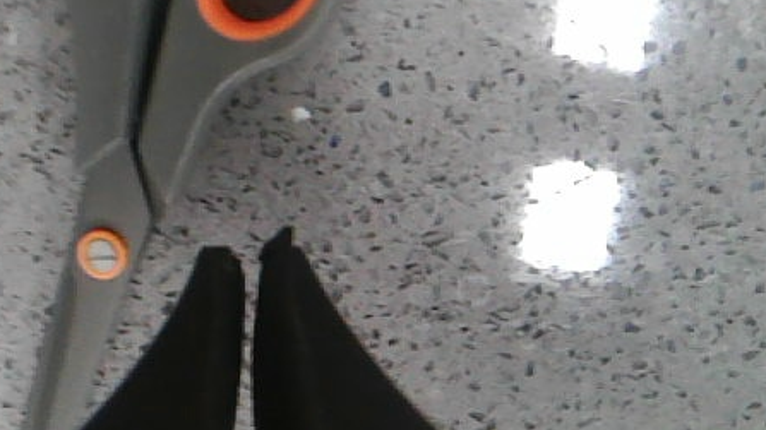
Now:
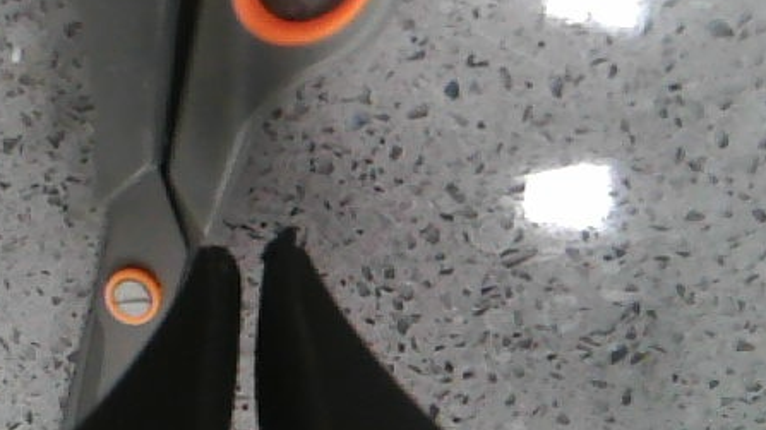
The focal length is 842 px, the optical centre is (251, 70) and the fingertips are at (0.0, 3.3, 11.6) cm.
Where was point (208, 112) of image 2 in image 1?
[173, 97]
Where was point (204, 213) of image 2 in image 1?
[166, 185]
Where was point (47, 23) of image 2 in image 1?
[40, 12]
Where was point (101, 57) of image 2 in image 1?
[84, 43]
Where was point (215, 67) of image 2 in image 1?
[180, 57]
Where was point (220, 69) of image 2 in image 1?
[184, 59]
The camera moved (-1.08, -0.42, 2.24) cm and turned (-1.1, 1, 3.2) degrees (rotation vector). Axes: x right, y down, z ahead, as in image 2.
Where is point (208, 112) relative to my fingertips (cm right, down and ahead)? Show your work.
Same point in image 1: (173, 97)
Lens distortion: small
With the camera's turn undone = (173, 97) rotated by (1.1, -1, -3.2) degrees = (159, 86)
Parallax in x = 159 − 208 = -49 px
Pixels from centre = 159 − 251 = -92 px
Depth = (focal length × move right − pixels from centre × move ahead) ÷ parallax = (842 × (-1.08) − (-92) × 2.24) ÷ (-49) = (-909.36 − (-206.08)) ÷ (-49) = -703.28 ÷ (-49) = 14.4 cm
Right of the camera = (x − centre x) × depth ÷ focal length = (208 − 251) × 14.4 ÷ 842 = -0.7 cm
Down from the camera = (y − centre y) × depth ÷ focal length = (112 − 70) × 14.4 ÷ 842 = 0.7 cm
Offset = (right, down, depth) − fingertips = (-0.7, 0.7, 14.4) − (0.0, 3.3, 11.6) = (-0.7, -2.6, 2.8) cm
Is that point where the fingertips would close? no
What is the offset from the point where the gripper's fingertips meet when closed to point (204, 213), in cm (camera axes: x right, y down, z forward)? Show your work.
Same point in image 1: (166, 185)
Lens distortion: small
With the camera's turn undone = (166, 185) rotated by (1.1, -1, -3.2) degrees = (157, 174)
Parallax in x = 157 − 204 = -47 px
Pixels from centre = 157 − 251 = -94 px
Depth = (focal length × move right − pixels from centre × move ahead) ÷ parallax = (842 × (-1.08) − (-94) × 2.24) ÷ (-47) = (-909.36 − (-210.56)) ÷ (-47) = -698.8 ÷ (-47) = 14.9 cm
Right of the camera = (x − centre x) × depth ÷ focal length = (204 − 251) × 14.9 ÷ 842 = -0.8 cm
Down from the camera = (y − centre y) × depth ÷ focal length = (213 − 70) × 14.9 ÷ 842 = 2.5 cm
Offset = (right, down, depth) − fingertips = (-0.8, 2.5, 14.9) − (0.0, 3.3, 11.6) = (-0.8, -0.8, 3.3) cm
Is that point where the fingertips would close? no
